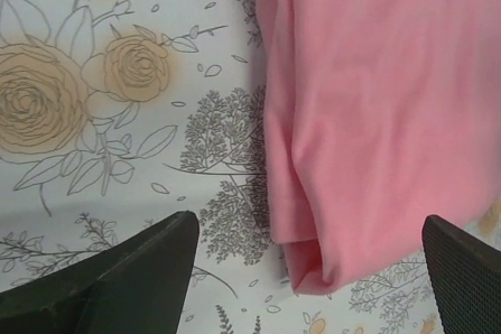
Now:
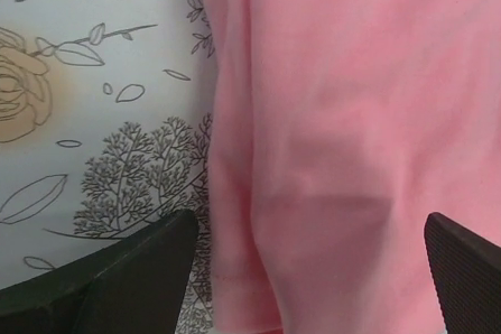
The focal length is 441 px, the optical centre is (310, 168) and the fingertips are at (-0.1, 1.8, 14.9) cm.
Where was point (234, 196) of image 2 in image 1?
[282, 138]
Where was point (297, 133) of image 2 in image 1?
[323, 89]
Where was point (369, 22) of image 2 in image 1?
[361, 16]
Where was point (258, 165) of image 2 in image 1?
[300, 112]
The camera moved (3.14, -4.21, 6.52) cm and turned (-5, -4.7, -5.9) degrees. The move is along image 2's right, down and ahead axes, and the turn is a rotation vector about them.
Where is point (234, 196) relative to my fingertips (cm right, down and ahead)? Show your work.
In image 1: (282, 138)
Lens distortion: small
With the camera's turn undone = (282, 138) rotated by (5, 4.7, 5.9) degrees = (323, 98)
Shift in y = 98 - 196 = -98 px
Pixels from centre = 98 - 168 = -70 px
Depth = (focal length · move down - pixels from centre · move ahead) / shift = (441 · (-4.21) - (-70) · 6.52) / (-98) = (-1856.61 - (-456.4)) / (-98) = -1400.21 / (-98) = 14.3 cm
Right of the camera = (x - centre x) · depth / focal length = (234 - 310) · 14.3 / 441 = -2.5 cm
Down from the camera = (y - centre y) · depth / focal length = (196 - 168) · 14.3 / 441 = 0.9 cm
From the fingertips = (right, down, depth) - fingertips = (-2.5, 0.9, 14.3) - (-0.1, 1.8, 14.9) = (-2.4, -0.9, -0.6) cm
Between the fingers? maybe
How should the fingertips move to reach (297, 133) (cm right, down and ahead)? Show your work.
In image 1: (323, 89)
Lens distortion: small
With the camera's turn undone = (323, 89) rotated by (5, 4.7, 5.9) degrees = (370, 52)
Shift in y = 52 - 133 = -81 px
Pixels from centre = 52 - 168 = -116 px
Depth = (focal length · move down - pixels from centre · move ahead) / shift = (441 · (-4.21) - (-116) · 6.52) / (-81) = (-1856.61 - (-756.32)) / (-81) = -1100.29 / (-81) = 13.6 cm
Right of the camera = (x - centre x) · depth / focal length = (297 - 310) · 13.6 / 441 = -0.4 cm
Down from the camera = (y - centre y) · depth / focal length = (133 - 168) · 13.6 / 441 = -1.1 cm
From the fingertips = (right, down, depth) - fingertips = (-0.4, -1.1, 13.6) - (-0.1, 1.8, 14.9) = (-0.3, -2.9, -1.3) cm
Between the fingers? no
